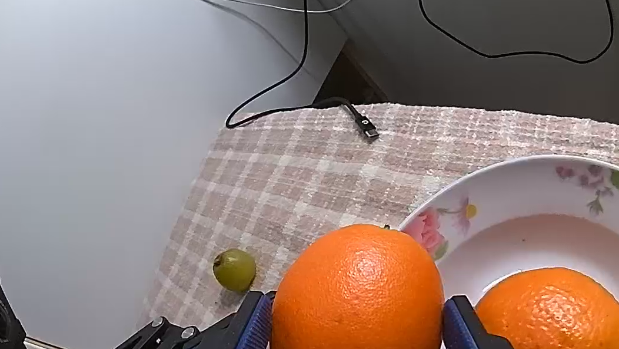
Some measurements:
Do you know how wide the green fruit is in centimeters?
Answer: around 3.5 cm
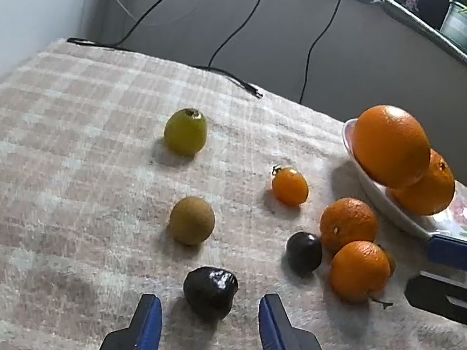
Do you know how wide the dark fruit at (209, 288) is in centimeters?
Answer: around 2.4 cm
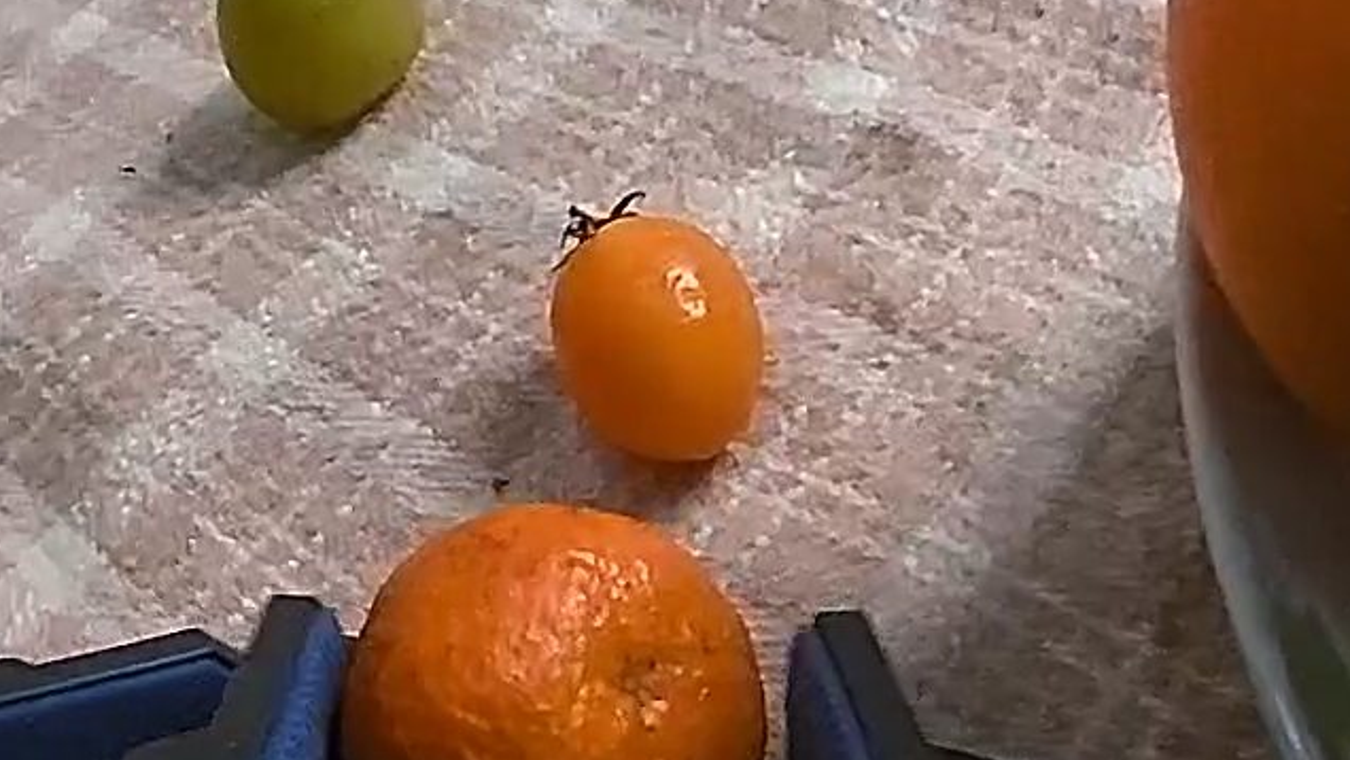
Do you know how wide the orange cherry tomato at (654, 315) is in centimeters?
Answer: around 2.5 cm
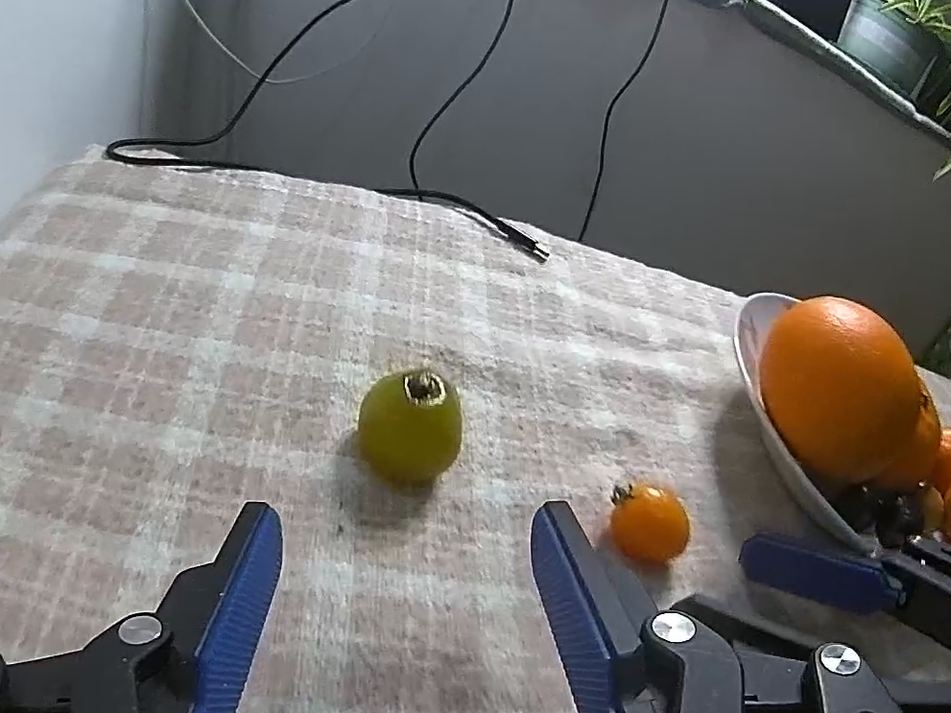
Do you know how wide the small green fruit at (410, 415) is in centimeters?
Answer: around 3.1 cm
